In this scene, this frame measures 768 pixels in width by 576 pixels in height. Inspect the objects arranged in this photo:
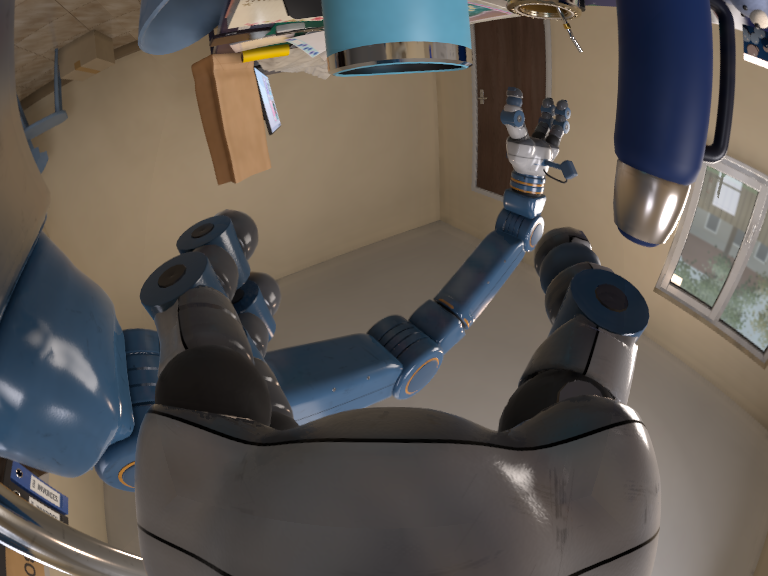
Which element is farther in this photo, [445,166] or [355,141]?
[445,166]

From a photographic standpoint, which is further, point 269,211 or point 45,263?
point 269,211

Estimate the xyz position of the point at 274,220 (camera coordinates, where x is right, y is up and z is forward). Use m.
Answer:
(-1.040, 0.641, 2.737)

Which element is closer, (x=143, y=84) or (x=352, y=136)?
(x=143, y=84)

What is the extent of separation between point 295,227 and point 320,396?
9.261ft

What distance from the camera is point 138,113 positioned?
1.584m

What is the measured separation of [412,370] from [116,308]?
3142 millimetres

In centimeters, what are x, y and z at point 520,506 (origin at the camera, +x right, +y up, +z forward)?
(1.6, -2.5, 2.6)

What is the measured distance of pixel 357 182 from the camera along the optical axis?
302.2cm

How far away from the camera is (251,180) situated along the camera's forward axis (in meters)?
2.431

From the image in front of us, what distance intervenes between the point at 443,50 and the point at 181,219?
9.241 ft

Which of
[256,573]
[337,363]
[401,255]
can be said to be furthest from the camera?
[401,255]

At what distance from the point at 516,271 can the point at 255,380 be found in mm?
3069

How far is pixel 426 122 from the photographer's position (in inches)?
121.24

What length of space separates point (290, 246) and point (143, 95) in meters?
2.032

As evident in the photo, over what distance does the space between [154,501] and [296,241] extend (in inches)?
122.11

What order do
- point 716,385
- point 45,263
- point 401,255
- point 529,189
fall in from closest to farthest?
point 45,263 < point 529,189 < point 716,385 < point 401,255

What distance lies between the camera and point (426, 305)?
17.99 inches

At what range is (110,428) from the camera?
0.351ft

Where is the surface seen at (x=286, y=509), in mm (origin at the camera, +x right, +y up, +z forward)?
(-11, -25, 27)

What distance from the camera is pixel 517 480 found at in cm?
3.0

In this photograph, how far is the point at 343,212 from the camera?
310.6cm

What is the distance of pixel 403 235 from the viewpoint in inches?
141.62
